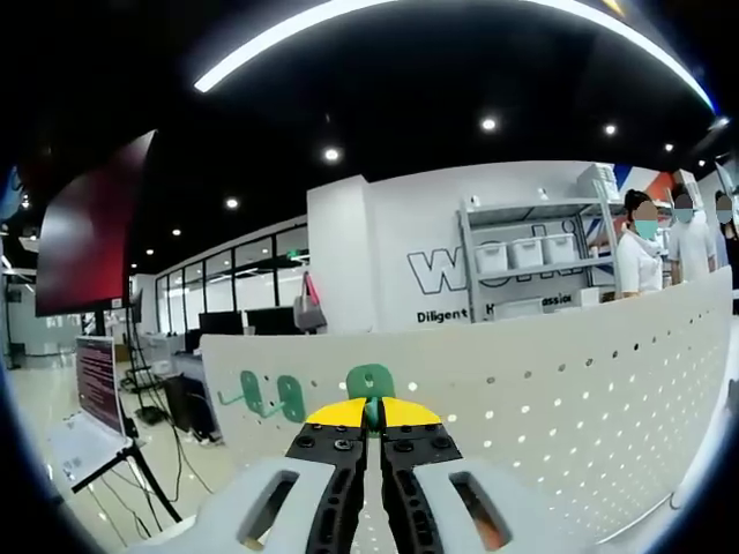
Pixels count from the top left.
What's the distance to the green hook seen at <371, 381> from the camera position in metres? Digits only.
Answer:
0.12
Estimate the camera's range to the plate seen at <554, 392>. In metres, please. Digits only.
Answer:
0.12
Which is further off, the spot at pixel <465, 434> or the spot at pixel <457, 206>?
Answer:
spot at pixel <457, 206>
